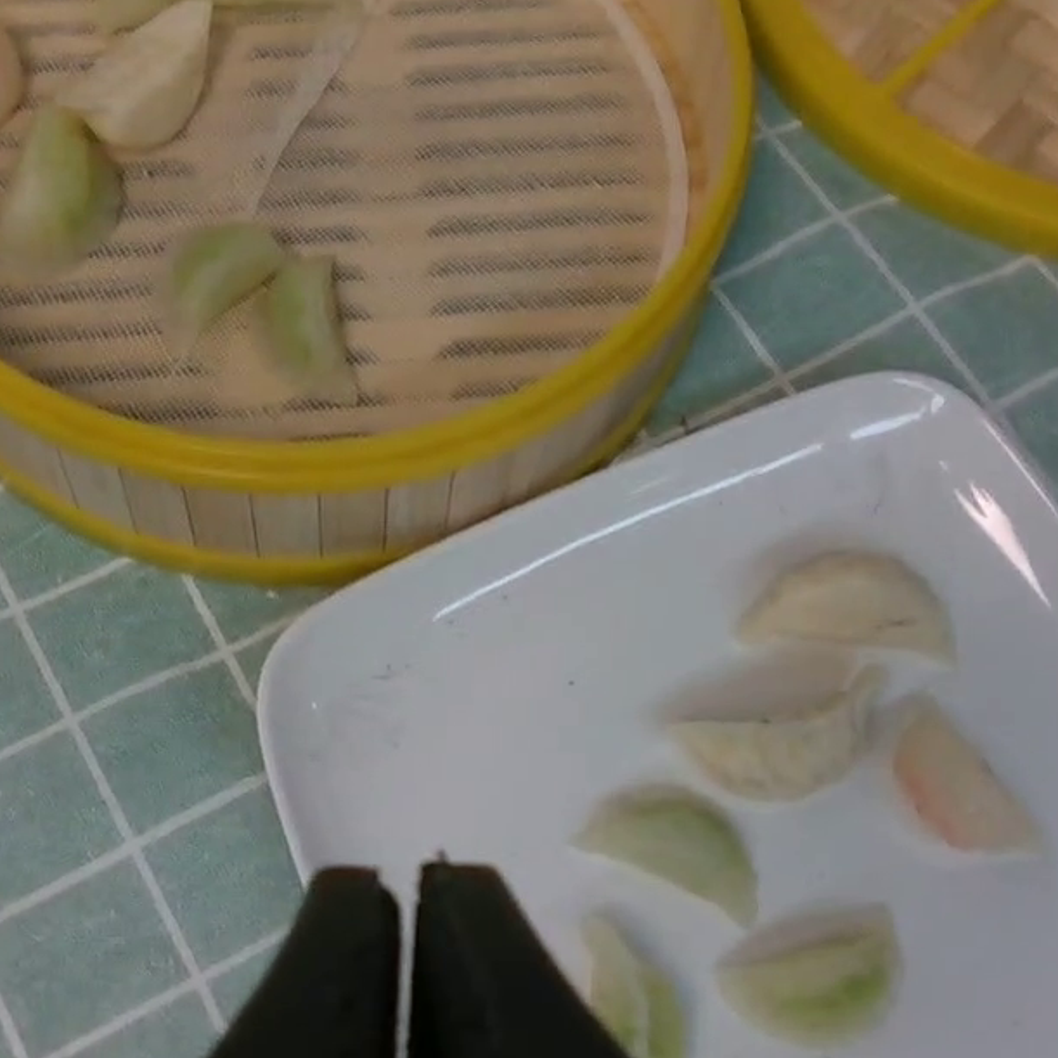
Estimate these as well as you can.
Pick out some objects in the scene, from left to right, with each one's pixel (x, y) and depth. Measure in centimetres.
dumpling: [144, 90], 46.0 cm
dumpling: [212, 269], 44.1 cm
dumpling: [302, 335], 44.1 cm
dumpling: [672, 835], 41.5 cm
dumpling: [785, 759], 41.1 cm
dumpling: [819, 982], 40.3 cm
dumpling: [851, 599], 43.7 cm
dumpling: [941, 778], 42.6 cm

